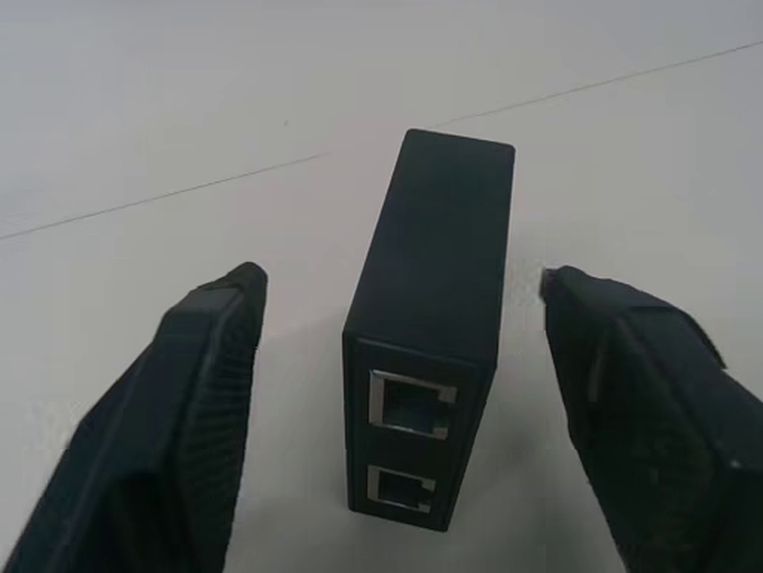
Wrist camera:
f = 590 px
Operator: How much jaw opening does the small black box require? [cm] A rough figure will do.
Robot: 2
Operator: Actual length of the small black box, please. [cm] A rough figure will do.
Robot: 7
